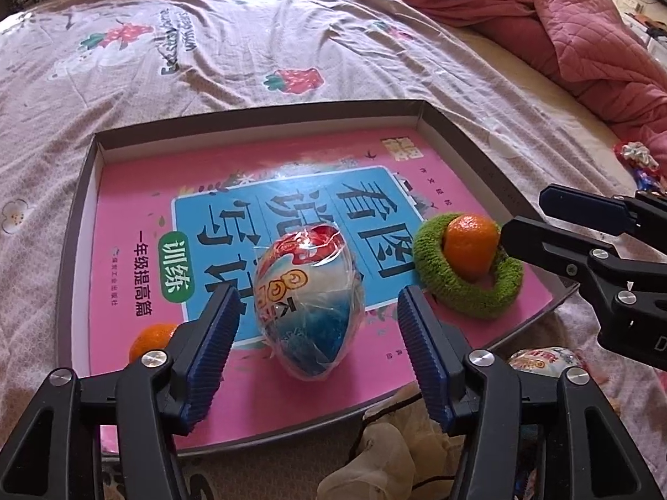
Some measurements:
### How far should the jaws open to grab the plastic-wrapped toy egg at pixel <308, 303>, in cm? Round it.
roughly 5 centimeters

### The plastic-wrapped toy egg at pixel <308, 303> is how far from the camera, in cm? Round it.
Maybe 13 centimeters.

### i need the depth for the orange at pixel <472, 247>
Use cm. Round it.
19 centimeters or so.

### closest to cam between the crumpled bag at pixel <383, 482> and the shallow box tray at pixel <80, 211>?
The closer one is the crumpled bag.

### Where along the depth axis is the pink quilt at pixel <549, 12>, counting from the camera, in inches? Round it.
I'd estimate 23 inches.

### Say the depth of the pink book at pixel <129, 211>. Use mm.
Roughly 210 millimeters.

